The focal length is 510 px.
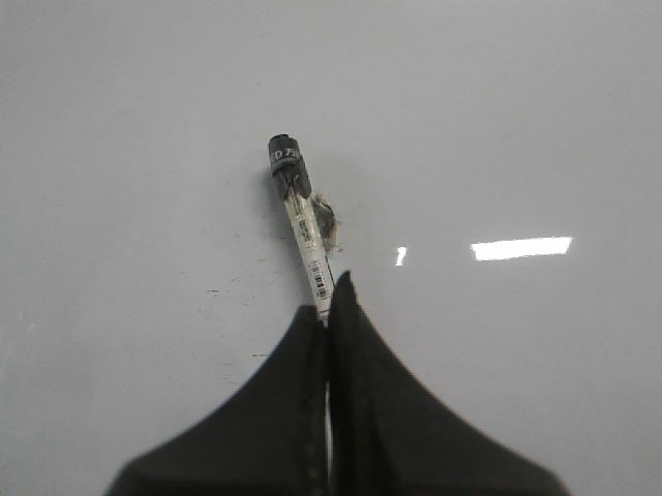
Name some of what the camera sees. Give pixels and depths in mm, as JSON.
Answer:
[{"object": "marker", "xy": [301, 221], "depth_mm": 306}]

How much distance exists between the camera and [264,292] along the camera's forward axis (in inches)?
12.98

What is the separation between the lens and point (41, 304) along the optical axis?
0.331m

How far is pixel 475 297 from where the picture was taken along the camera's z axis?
32.6cm

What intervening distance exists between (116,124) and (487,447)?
1.119 feet

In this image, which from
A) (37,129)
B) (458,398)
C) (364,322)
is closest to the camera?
(364,322)

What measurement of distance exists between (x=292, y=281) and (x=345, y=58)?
15.6 centimetres

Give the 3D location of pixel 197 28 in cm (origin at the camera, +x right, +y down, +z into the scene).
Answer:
(-9.3, -13.6, 35.4)

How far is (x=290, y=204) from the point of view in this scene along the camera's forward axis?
0.308 m

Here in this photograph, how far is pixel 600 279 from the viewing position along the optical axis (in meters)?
0.325

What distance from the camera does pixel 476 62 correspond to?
345mm

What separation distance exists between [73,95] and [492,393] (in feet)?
1.112

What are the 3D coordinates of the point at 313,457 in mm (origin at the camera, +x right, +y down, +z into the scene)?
(-2, 29, 64)

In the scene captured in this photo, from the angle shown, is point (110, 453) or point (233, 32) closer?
point (110, 453)

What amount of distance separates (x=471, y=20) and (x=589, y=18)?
0.259 ft

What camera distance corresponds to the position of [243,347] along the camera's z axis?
1.070ft

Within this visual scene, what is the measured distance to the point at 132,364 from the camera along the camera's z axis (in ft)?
1.072
